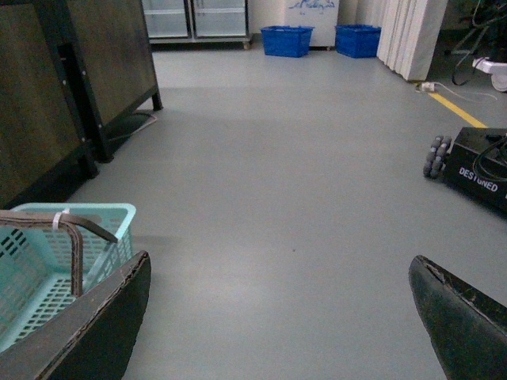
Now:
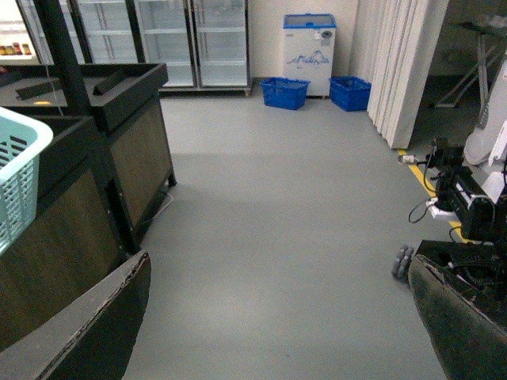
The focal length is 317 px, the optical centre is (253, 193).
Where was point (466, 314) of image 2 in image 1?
on the gripper
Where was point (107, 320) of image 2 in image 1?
on the gripper
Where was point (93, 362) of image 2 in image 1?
on the gripper
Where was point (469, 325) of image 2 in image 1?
on the gripper
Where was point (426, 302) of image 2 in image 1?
on the gripper
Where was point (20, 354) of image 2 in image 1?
on the gripper
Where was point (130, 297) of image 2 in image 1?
on the gripper
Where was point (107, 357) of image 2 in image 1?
on the gripper
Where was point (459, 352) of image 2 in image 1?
on the gripper
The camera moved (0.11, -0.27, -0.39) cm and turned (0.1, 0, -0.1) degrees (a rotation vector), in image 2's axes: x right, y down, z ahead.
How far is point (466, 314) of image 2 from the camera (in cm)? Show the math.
Same point in image 1: it moves with the camera, so can't triangulate
Estimated depth ≈ 7.6 cm
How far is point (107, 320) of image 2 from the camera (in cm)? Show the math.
Same point in image 1: it moves with the camera, so can't triangulate
Estimated depth ≈ 7.5 cm
